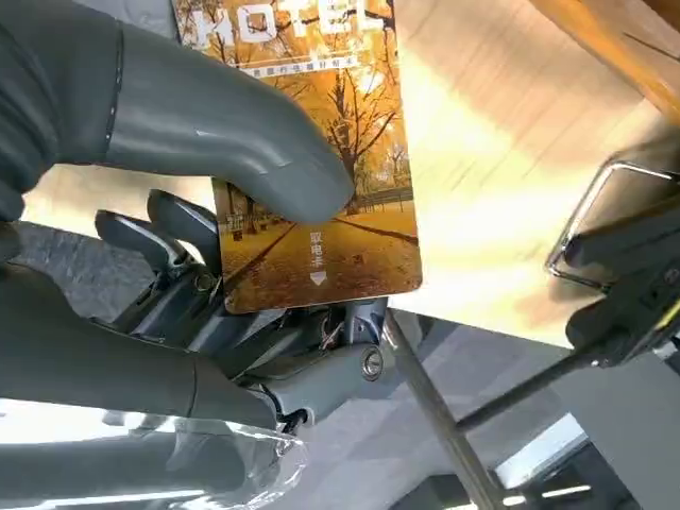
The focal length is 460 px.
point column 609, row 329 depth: 11.5 inches
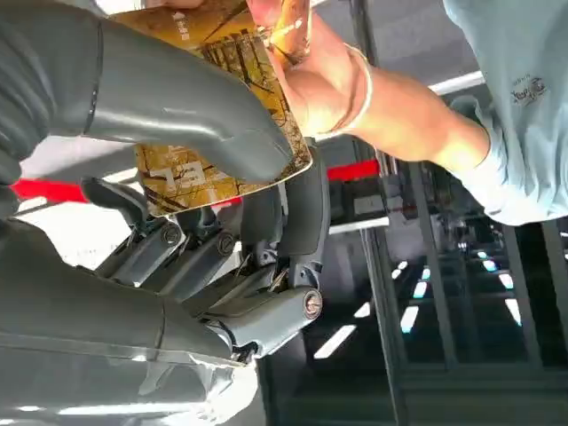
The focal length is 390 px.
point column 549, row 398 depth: 110.6 inches
